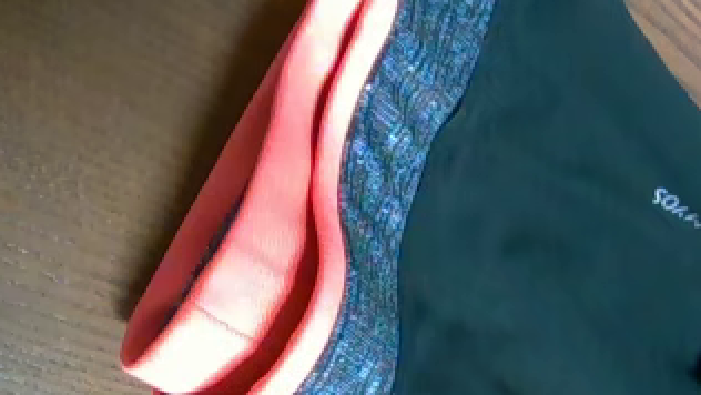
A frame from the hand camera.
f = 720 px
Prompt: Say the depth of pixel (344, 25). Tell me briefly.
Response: Maybe 19.8 centimeters.

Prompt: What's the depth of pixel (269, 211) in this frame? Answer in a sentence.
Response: I'd say 17.4 centimeters.

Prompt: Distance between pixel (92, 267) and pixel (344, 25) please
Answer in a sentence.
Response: That's roughly 9.3 centimeters.

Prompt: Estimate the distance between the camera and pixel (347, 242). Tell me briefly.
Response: Around 18.4 centimeters.

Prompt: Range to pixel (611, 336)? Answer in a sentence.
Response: That's 29.2 centimeters.

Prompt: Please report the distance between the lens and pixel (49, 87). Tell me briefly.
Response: About 17.5 centimeters.

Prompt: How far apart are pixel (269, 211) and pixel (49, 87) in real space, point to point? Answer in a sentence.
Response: It's about 6.5 centimeters.

